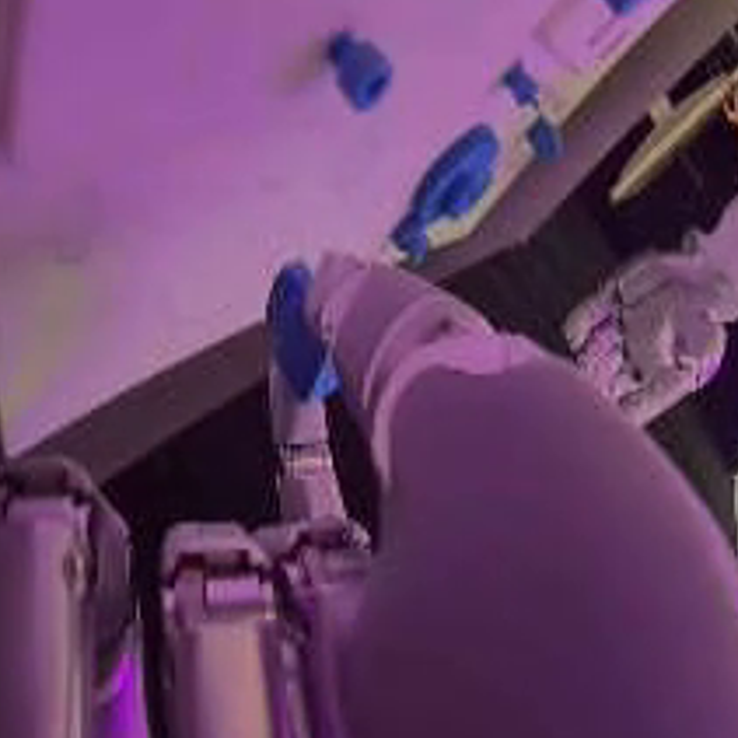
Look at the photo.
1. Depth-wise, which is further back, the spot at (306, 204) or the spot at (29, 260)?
the spot at (306, 204)
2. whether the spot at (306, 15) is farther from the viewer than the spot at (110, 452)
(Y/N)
N
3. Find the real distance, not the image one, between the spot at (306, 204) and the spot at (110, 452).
15.0 cm
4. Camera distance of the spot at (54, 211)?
9.9 cm
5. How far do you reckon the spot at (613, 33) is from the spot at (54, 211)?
29.3 cm
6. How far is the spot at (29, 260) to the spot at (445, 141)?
19.9 cm
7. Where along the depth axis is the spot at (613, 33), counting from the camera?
24.2 cm
